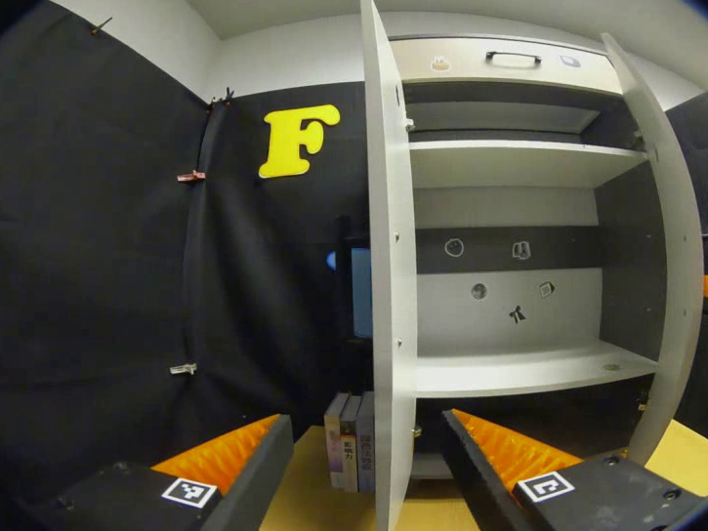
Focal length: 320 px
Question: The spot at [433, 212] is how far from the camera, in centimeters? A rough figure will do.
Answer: 74 cm

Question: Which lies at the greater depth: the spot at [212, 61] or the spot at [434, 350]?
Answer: the spot at [212, 61]

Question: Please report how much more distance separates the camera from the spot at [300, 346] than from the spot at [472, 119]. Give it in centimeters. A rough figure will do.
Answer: 24 cm

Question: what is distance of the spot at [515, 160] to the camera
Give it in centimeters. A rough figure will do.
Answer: 51 cm

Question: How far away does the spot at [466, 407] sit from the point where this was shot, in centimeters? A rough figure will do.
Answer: 69 cm

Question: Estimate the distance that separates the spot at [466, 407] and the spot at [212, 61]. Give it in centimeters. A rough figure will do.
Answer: 195 cm

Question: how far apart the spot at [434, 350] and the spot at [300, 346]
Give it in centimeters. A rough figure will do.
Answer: 39 cm

